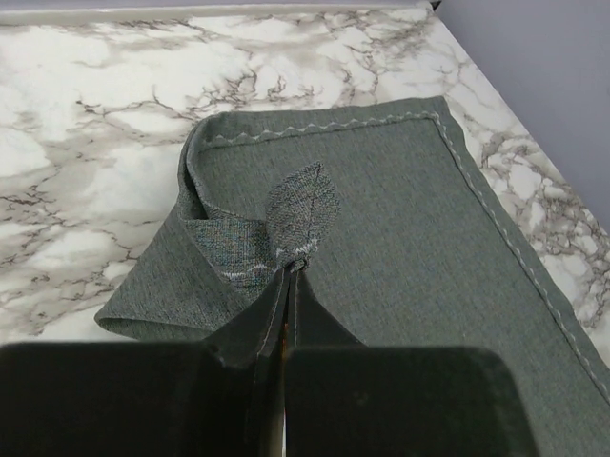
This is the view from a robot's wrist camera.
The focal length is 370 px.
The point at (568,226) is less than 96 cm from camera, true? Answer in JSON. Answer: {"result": true}
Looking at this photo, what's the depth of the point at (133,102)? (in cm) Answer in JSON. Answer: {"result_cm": 28.4}
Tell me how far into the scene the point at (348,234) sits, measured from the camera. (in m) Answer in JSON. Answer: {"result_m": 0.297}
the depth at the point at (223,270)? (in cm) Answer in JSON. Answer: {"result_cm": 15.8}
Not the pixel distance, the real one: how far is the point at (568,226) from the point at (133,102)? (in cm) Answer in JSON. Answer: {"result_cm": 44.8}
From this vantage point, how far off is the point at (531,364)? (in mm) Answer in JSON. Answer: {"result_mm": 305}
